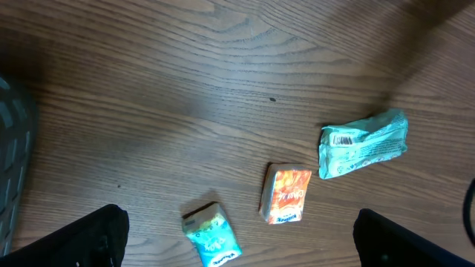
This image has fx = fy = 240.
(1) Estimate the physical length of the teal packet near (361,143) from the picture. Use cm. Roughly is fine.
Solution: About 12 cm
